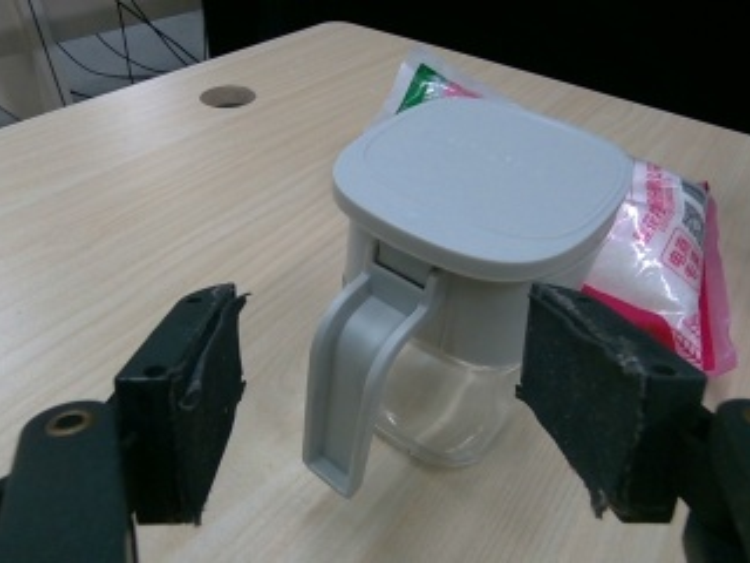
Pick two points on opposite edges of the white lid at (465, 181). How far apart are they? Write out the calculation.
True size: about 7.3 cm
Opposite edges: (355, 143), (605, 231)
Size in the image = sqrt((605 - 355)^2 + (231 - 143)^2) = 265 px
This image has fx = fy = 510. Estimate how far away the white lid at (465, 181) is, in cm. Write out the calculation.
Depth = focal length * true size / size in the image = 510 * 7.3 / 265 = 14.0 cm
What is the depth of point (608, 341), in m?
0.078
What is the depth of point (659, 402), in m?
0.069
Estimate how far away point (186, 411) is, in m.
0.072
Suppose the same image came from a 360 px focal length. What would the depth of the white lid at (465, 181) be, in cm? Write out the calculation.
Depth = focal length * true size / size in the image = 360 * 7.3 / 265 = 9.9 cm
